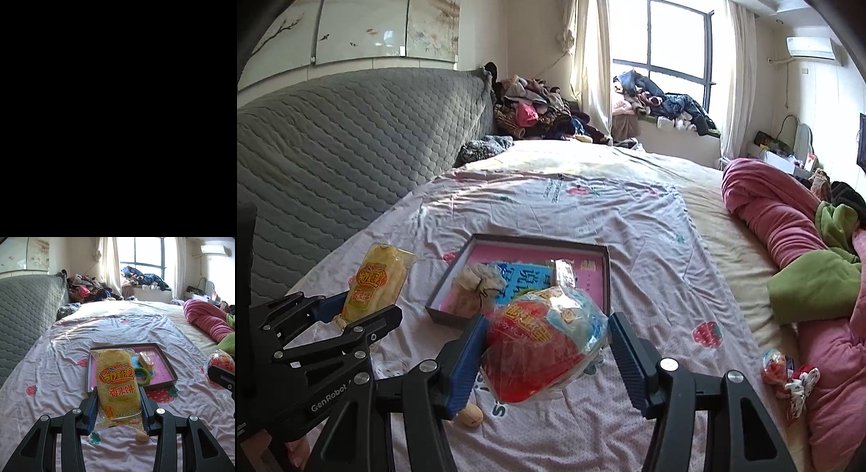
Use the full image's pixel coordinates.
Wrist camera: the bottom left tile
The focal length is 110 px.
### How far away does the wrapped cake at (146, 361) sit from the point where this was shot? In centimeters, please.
Approximately 40.8 centimeters.

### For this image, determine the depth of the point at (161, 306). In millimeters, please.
Approximately 1302 millimeters.

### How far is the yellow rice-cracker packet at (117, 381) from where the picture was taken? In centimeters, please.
Approximately 10.3 centimeters.

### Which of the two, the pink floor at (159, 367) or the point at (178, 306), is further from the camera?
The point at (178, 306).

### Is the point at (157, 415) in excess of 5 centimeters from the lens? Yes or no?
Yes.

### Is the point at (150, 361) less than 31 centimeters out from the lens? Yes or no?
No.

